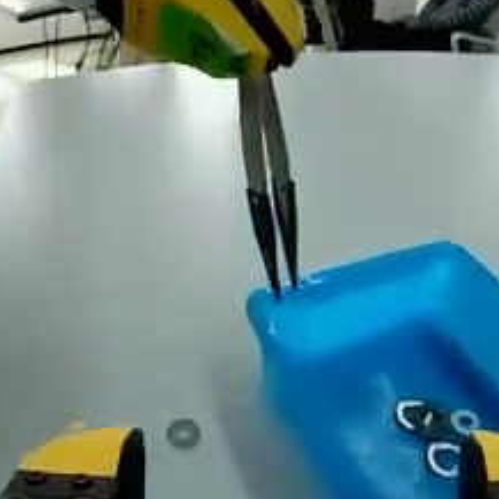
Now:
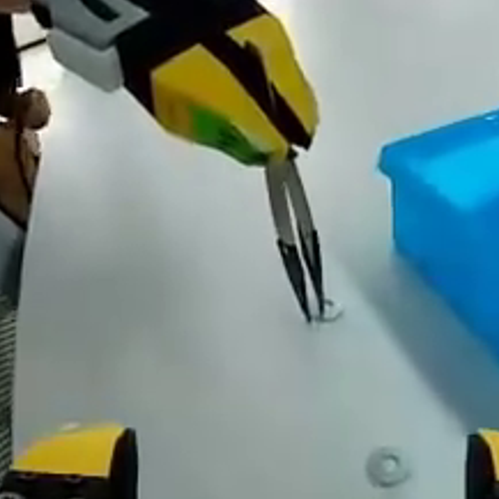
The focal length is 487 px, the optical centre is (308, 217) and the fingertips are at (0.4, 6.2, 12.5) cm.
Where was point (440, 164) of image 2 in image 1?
[317, 312]
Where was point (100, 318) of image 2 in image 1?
out of view
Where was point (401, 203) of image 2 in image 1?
[266, 349]
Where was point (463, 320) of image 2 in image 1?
[308, 470]
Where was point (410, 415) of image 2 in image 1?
out of view
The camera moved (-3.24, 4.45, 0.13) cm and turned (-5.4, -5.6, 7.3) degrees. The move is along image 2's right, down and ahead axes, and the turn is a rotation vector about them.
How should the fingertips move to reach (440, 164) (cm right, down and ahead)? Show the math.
Same point in image 1: (317, 312)
Lens distortion: small
Corrected for the turn = (317, 312) rotated by (5.4, 5.6, -7.3) degrees = (373, 261)
Disparity in y = 261 - 164 = 97 px
Pixels from centre = 261 - 217 = 44 px
Depth = (focal length * move down - pixels from centre * move ahead) / disparity = (487 * 4.45 - 44 * 0.13) / 97 = (2167.15 - 5.72) / 97 = 2161.43 / 97 = 22.3 cm
Right of the camera ~ 6.2 cm
Down from the camera ~ -2.5 cm
From the fingertips = (right, down, depth) - fingertips = (6.2, -2.5, 22.3) - (0.4, 6.2, 12.5) = (5.8, -8.7, 9.8) cm
If I closed now, would that point be between the fingertips? no
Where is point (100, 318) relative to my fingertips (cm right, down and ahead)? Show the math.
Same point in image 1: out of view, so can't triangulate
Estimated depth ~ 22.2 cm
Right of the camera ~ -10.3 cm
Down from the camera ~ 5.0 cm
From the fingertips = (right, down, depth) - fingertips = (-10.3, 5.0, 22.2) - (0.4, 6.2, 12.5) = (-10.7, -1.2, 9.7) cm
If I closed now, would that point be between the fingertips? no
